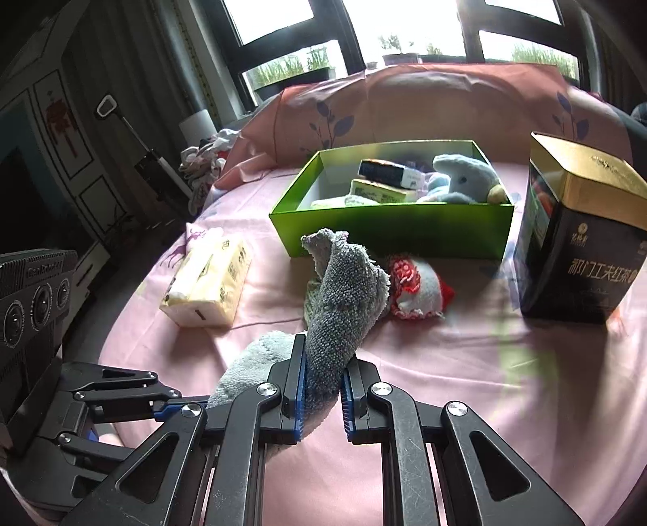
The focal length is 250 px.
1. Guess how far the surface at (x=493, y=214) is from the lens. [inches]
about 7.6 inches
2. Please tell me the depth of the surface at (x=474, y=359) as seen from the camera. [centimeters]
about 16.8 centimeters
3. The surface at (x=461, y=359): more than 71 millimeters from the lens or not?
yes
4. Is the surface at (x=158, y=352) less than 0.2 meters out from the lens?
no
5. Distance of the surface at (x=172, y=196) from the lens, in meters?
about 1.149 meters
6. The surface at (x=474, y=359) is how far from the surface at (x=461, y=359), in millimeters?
about 11 millimeters
